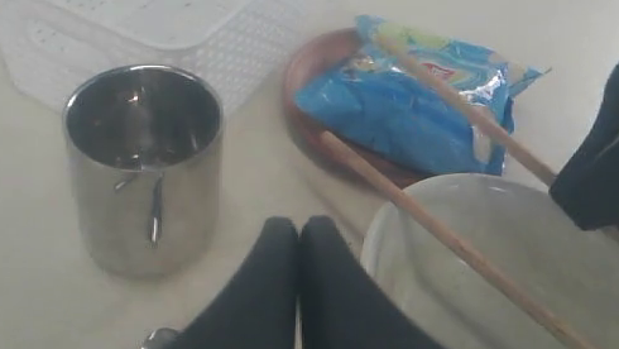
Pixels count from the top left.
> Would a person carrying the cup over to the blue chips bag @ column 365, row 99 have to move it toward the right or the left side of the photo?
right
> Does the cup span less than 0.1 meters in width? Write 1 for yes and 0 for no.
1
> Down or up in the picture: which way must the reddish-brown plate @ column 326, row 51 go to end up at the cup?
down
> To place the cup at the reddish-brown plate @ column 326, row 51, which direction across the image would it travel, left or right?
right
